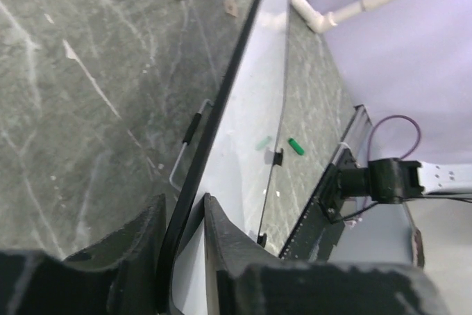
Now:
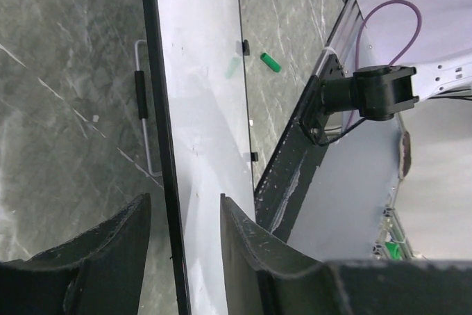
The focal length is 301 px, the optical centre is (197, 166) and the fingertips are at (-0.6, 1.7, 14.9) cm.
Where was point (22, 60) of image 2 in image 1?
[120, 114]
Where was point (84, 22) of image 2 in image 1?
[164, 95]
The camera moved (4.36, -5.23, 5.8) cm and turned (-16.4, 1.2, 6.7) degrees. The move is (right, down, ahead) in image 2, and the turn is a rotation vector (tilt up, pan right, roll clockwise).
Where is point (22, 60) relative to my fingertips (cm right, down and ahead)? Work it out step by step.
Match in image 1: (120, 114)
Lens distortion: small
With the camera's turn undone = (120, 114) rotated by (16.4, -1.2, -6.7) degrees = (94, 29)
Disparity in x = 94 - 22 = 72 px
Pixels from centre = 94 - 197 = -103 px
Depth = (focal length * move right - pixels from centre * move ahead) / disparity = (301 * 4.36 - (-103) * 5.8) / 72 = (1312.36 - (-597.4)) / 72 = 1909.76 / 72 = 26.5 cm
Right of the camera ≈ -15.6 cm
Down from the camera ≈ -9.5 cm
From the fingertips = (right, down, depth) - fingertips = (-15.6, -9.5, 26.5) - (-0.6, 1.7, 14.9) = (-15.0, -11.2, 11.6) cm
Would closing now pinch that exact spot? no
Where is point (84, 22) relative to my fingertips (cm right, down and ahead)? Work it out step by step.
Match in image 1: (164, 95)
Lens distortion: small
With the camera's turn undone = (164, 95) rotated by (16.4, -1.2, -6.7) degrees = (139, 0)
Disparity in x = 139 - 84 = 55 px
Pixels from centre = 139 - 197 = -58 px
Depth = (focal length * move right - pixels from centre * move ahead) / disparity = (301 * 4.36 - (-58) * 5.8) / 55 = (1312.36 - (-336.4)) / 55 = 1648.76 / 55 = 30.0 cm
Right of the camera ≈ -11.4 cm
Down from the camera ≈ -14.5 cm
From the fingertips = (right, down, depth) - fingertips = (-11.4, -14.5, 30.0) - (-0.6, 1.7, 14.9) = (-10.8, -16.2, 15.1) cm
Would closing now pinch that exact spot? no
